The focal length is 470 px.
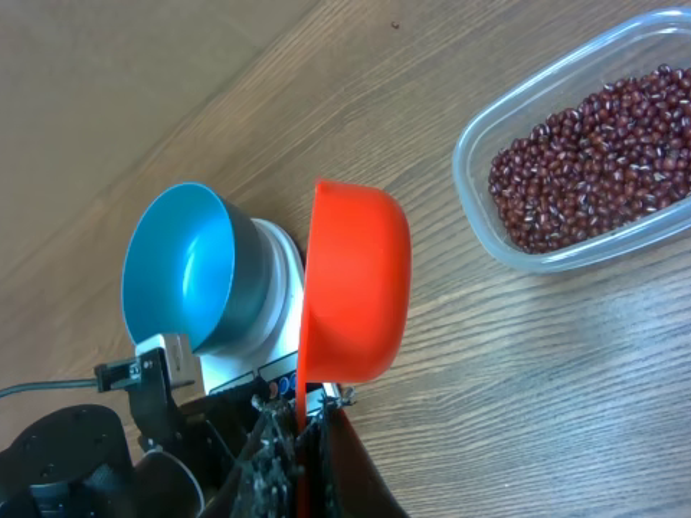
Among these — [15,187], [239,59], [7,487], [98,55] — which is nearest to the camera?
[7,487]

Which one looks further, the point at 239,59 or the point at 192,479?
the point at 239,59

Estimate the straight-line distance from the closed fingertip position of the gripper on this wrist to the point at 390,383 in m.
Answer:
0.307

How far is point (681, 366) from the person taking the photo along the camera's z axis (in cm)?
28.9

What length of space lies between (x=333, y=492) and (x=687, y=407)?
1.001 feet

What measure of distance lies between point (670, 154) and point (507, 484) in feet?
0.765

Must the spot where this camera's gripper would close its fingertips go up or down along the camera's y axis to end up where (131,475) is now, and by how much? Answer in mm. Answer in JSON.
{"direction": "down", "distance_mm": 86}

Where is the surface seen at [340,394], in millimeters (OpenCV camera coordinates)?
(-5, 119, 409)

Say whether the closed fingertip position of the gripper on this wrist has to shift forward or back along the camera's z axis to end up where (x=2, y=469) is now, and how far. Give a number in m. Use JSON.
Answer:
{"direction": "forward", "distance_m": 0.127}

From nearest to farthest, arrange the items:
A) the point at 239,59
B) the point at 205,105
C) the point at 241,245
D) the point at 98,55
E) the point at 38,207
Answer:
the point at 241,245
the point at 98,55
the point at 239,59
the point at 205,105
the point at 38,207

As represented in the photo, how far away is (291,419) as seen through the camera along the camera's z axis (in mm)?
82

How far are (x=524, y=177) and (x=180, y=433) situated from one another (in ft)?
0.976

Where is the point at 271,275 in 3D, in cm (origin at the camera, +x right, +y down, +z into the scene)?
(-6.9, 1.5, 43.0)

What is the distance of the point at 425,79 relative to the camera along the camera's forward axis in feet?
1.407

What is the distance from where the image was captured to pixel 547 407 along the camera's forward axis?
0.324m

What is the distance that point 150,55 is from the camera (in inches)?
21.07

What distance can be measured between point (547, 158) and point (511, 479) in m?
0.219

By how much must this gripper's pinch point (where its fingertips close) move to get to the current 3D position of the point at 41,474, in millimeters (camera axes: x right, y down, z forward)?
(-146, 74, 129)

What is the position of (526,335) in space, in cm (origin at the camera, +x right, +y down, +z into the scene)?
(12.8, 5.5, 34.0)

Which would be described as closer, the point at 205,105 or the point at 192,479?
the point at 192,479

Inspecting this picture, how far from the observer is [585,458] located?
0.307 m

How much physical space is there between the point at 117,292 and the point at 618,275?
60.9 cm

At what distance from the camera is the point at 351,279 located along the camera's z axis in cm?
8.2

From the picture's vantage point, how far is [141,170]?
0.677 metres

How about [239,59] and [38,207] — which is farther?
[38,207]

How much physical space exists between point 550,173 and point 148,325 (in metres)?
0.379

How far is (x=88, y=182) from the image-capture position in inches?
27.77
